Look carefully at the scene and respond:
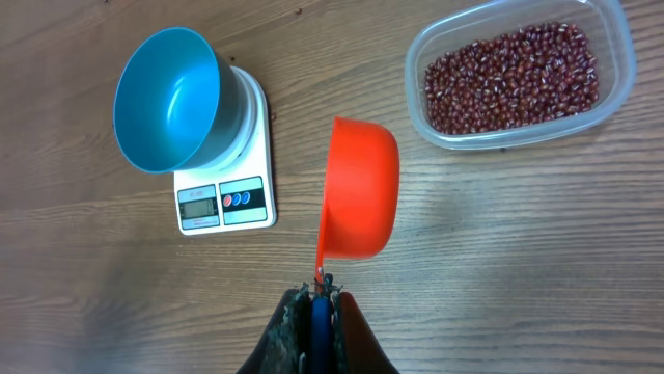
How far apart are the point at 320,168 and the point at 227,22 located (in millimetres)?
270

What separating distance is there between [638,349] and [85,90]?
2.737 ft

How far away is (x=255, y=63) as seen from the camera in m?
0.458

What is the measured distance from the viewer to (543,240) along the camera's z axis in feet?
0.999

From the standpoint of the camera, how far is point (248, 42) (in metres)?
0.468

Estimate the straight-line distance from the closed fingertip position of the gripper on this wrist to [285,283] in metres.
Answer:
0.326

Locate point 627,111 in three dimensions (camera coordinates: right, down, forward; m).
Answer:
(0.259, -0.064, 0.290)

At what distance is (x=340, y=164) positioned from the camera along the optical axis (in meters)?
0.123

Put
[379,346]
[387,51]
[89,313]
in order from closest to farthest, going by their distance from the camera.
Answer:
[379,346] < [387,51] < [89,313]

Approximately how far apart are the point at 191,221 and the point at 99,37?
0.426m

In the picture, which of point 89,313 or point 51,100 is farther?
point 51,100

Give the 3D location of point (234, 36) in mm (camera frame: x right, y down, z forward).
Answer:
(-134, -212, 479)

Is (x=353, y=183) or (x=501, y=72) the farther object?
(x=501, y=72)

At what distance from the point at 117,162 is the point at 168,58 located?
23.4cm

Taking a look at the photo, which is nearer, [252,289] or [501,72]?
[501,72]

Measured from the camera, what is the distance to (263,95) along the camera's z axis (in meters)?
0.429

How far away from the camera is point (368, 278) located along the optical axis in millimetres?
366

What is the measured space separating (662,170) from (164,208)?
0.569m

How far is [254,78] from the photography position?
45.6 cm

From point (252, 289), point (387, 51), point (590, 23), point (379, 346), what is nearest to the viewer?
point (379, 346)

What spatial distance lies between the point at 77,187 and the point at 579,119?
720 mm

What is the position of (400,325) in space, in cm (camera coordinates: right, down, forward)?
(7.5, 14.5, 34.8)

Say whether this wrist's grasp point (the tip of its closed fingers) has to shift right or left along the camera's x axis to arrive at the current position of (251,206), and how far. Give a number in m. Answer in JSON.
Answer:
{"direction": "left", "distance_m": 0.095}

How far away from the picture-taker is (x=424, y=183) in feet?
1.156

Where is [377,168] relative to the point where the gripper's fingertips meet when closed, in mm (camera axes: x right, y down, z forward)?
(18, -41, 29)

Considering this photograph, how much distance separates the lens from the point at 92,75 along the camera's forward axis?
607 mm

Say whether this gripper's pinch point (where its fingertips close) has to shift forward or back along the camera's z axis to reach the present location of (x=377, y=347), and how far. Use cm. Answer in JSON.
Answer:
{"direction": "back", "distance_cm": 3.2}
